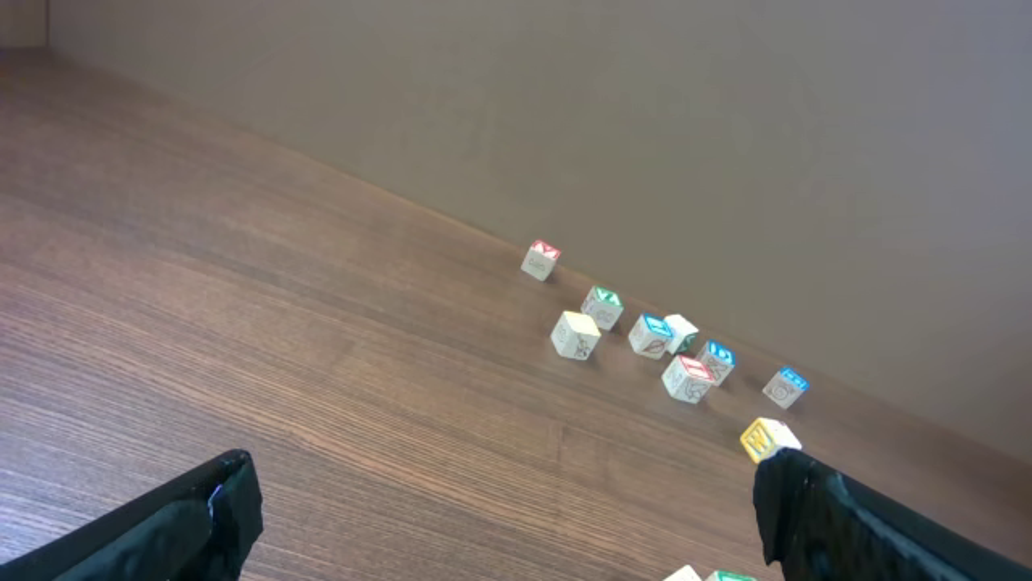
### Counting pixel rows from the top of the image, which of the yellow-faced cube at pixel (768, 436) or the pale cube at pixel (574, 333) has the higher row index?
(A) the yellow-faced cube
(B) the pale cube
(A)

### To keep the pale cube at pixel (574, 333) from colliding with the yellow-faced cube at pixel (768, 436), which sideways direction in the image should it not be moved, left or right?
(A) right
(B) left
(A)

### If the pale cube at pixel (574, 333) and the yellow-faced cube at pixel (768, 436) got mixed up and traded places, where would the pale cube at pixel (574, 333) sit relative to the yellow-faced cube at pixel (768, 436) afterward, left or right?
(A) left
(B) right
(B)

